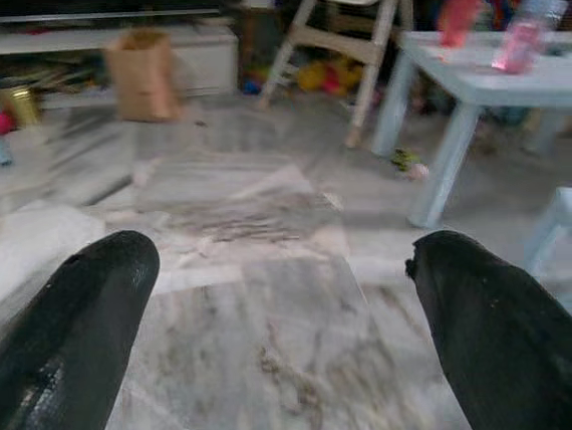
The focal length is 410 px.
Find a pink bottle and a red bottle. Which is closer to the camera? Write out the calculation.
Pink bottle: pixel (519, 41), depth ≈ 106.8 cm
Red bottle: pixel (459, 14), depth ≈ 124.1 cm
Compare the depths: 106.8 < 124.1
Closer to the camera: pink bottle
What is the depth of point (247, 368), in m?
0.927
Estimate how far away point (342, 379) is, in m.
0.917
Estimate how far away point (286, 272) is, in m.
1.152
